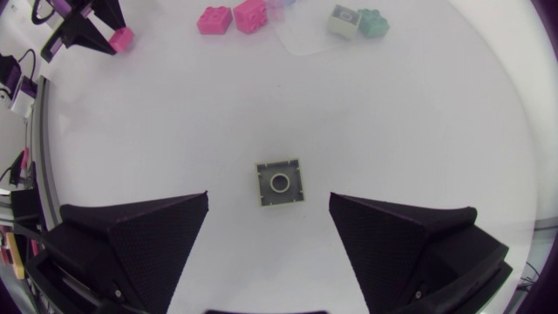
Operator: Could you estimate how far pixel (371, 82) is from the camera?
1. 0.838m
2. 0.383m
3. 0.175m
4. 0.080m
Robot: 3
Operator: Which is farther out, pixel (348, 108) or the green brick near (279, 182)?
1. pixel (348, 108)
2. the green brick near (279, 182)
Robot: 1
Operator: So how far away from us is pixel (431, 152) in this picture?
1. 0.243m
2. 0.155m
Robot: 2
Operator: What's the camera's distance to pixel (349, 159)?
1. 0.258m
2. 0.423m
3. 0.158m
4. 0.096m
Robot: 3
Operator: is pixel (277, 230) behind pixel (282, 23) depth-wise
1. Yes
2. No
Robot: 2
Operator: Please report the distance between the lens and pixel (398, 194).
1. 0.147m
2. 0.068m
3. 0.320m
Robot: 1
